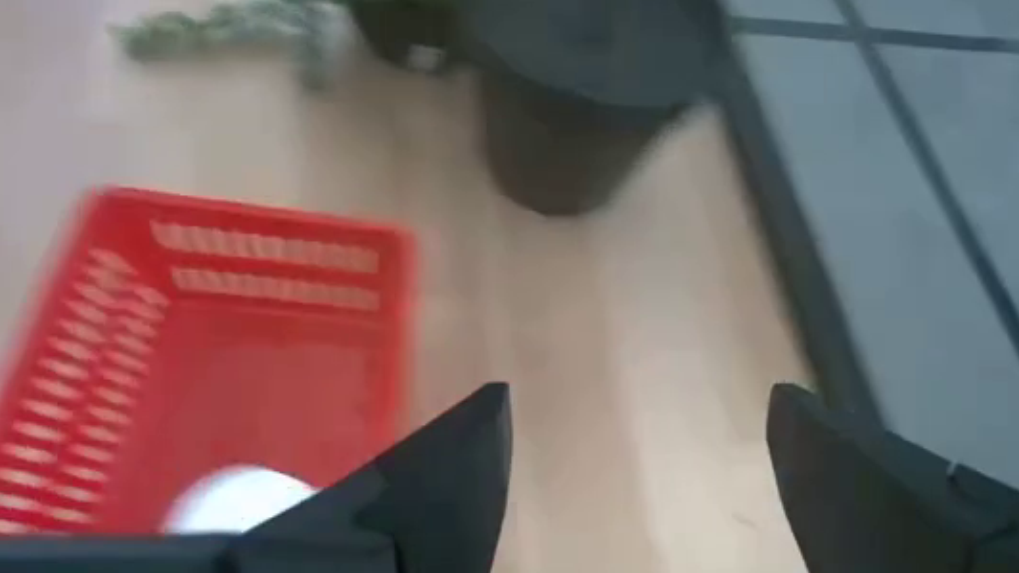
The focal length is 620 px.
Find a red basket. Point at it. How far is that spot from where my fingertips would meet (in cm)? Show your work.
Where the fingertips would meet: at (637, 430), depth ~ 10.9 cm
Red basket: at (215, 353), depth ~ 25.0 cm
Ahead = object depth - fingertip depth = 25.0 - 10.9 = 14.1 cm
Right of the fingertips ~ -15.7 cm
Down from the fingertips ~ -0.7 cm
Distance = sqrt(ahead**2 + right**2 + down**2) = sqrt(14.1**2 + (-15.7)**2 + (-0.7)**2) = 21.1 cm
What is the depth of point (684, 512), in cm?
26.7
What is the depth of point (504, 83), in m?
0.248
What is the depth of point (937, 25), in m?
2.054
